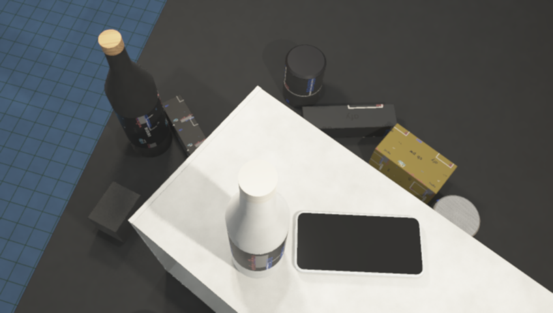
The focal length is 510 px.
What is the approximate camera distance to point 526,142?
0.983 m

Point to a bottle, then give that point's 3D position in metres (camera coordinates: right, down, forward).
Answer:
(134, 99), at (-0.213, -0.086, 0.769)

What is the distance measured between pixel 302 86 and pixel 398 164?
21.9 cm

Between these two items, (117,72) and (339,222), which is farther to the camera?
(117,72)

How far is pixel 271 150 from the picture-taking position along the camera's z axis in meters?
0.651

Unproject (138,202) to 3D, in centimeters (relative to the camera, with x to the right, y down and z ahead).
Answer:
(-22.8, 7.6, 85.1)

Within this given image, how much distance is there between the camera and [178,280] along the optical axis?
84.8 cm

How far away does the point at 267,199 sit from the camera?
0.392 metres

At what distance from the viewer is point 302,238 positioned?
596mm

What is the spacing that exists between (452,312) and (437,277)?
4.0cm

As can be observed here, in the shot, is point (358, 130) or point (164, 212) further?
point (358, 130)

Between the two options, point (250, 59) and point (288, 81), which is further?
point (250, 59)

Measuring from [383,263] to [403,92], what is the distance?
0.517m

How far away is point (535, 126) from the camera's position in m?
0.998

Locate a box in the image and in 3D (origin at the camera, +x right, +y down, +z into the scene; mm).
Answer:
(352, 120), at (139, -66, 943)

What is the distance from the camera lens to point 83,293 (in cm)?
84.0

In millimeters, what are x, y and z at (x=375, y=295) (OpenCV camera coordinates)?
(112, 157, 580)

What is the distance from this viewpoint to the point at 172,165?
3.081 feet

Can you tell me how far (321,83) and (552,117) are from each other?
46.7 cm
